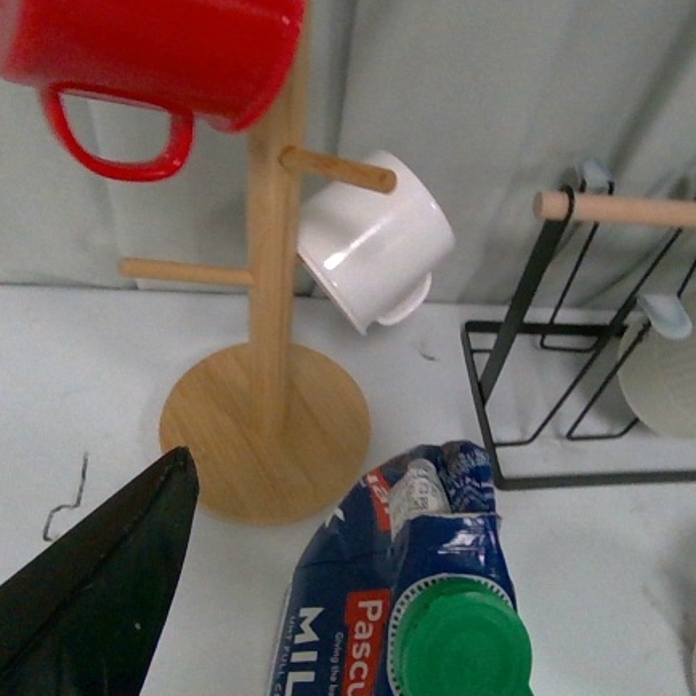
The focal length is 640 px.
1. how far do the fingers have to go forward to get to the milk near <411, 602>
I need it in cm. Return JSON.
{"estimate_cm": 1.4}
